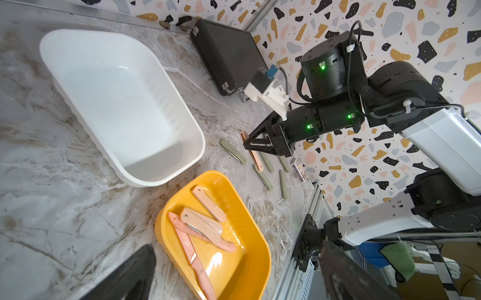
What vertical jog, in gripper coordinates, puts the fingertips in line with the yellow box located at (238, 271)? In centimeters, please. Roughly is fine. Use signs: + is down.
28
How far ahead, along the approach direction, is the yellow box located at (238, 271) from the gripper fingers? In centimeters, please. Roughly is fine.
16
